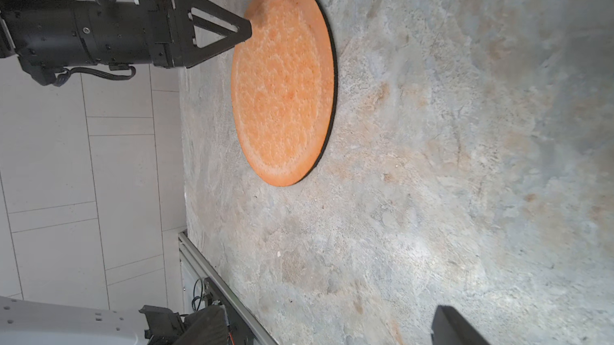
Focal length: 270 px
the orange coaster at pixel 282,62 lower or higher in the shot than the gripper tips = higher
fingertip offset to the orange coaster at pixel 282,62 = 5.6 centimetres left / 4.3 centimetres up / 25.9 centimetres forward
